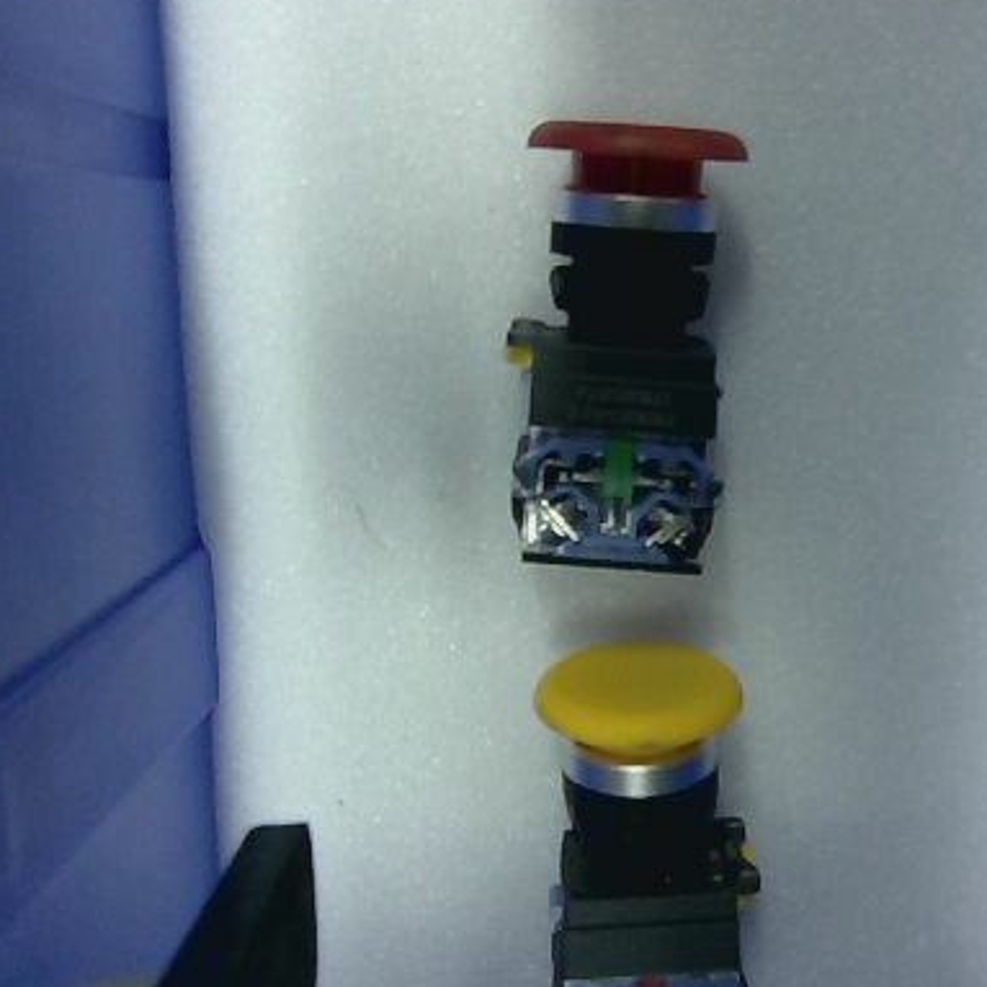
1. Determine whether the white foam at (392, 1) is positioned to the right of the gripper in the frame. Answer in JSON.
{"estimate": false}
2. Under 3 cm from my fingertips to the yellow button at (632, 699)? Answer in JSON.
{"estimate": false}
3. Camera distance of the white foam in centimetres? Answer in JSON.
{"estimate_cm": 22.4}
